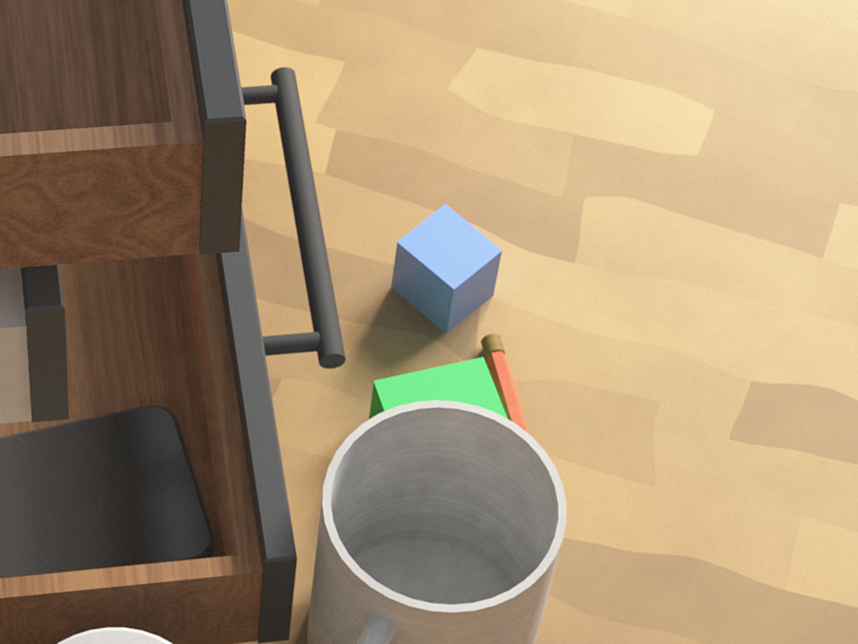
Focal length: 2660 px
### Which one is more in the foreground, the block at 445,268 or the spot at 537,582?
spot at 537,582

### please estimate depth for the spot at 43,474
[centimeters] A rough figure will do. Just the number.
104

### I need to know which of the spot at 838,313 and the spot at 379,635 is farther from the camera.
spot at 838,313

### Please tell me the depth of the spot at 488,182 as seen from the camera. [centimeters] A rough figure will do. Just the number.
118

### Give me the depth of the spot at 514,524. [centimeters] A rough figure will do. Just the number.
103

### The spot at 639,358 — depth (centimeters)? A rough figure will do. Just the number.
113

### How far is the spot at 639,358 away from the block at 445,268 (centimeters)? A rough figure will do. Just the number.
9

